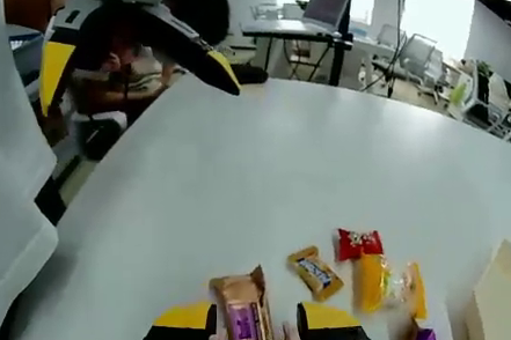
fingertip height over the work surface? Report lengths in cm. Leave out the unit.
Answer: 4.1
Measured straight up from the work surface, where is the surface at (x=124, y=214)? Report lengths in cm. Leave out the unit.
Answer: 0.0
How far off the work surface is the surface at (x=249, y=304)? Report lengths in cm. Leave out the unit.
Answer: 1.7
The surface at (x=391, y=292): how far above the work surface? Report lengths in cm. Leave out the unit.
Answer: 1.9
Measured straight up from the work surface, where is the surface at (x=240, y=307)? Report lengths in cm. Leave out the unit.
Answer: 1.7
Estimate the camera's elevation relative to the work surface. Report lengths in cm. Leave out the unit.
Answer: 16.9
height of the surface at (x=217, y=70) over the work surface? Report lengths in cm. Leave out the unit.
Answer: 10.6
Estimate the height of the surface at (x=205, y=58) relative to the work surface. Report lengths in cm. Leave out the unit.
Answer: 11.6
